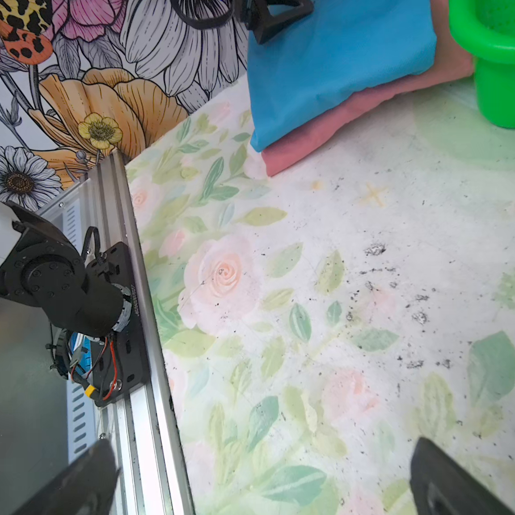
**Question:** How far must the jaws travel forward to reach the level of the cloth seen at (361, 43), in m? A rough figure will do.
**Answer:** Roughly 0.27 m.

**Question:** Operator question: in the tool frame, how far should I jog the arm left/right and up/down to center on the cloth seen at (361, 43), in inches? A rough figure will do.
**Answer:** 4 in right and 6 in up.

